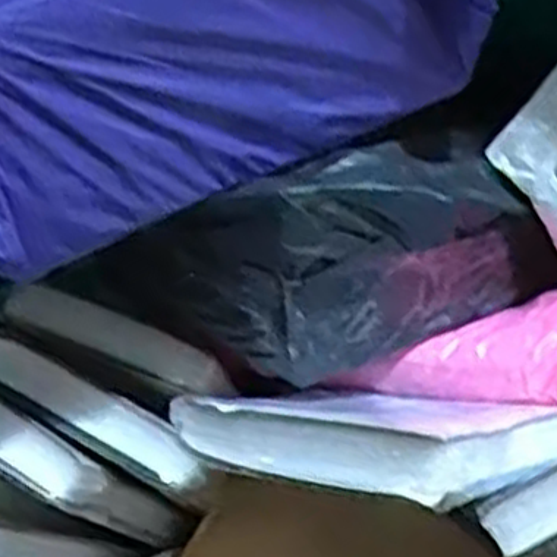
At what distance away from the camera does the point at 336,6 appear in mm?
477

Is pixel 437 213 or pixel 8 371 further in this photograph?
pixel 8 371

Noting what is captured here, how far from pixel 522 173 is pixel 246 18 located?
7.01 inches

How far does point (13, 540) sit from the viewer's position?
0.63 metres

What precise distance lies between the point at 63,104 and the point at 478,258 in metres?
0.23

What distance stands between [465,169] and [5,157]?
230mm

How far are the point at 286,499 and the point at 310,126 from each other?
0.931ft

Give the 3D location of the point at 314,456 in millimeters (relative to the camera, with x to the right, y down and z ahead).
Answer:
(16, 79, 464)

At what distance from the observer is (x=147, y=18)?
455 mm

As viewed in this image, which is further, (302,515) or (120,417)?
(302,515)

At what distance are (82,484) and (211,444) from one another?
0.12 m

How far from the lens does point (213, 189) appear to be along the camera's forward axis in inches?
20.22

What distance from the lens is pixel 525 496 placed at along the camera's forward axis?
467 mm

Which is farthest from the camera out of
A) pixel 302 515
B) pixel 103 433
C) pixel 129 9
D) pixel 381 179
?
pixel 302 515

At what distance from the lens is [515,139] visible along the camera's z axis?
1.809ft

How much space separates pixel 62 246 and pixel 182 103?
8.9 cm

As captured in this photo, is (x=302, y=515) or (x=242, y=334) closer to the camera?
(x=242, y=334)

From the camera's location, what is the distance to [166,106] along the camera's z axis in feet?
1.59

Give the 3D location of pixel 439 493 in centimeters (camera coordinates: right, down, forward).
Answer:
(6.8, 9.1, 43.6)

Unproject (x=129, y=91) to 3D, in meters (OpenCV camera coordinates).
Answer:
(-0.066, -0.084, 0.478)

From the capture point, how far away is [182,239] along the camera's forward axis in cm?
54.6

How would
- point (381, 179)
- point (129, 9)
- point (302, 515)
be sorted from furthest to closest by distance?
point (302, 515), point (381, 179), point (129, 9)

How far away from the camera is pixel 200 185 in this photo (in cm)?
51.1
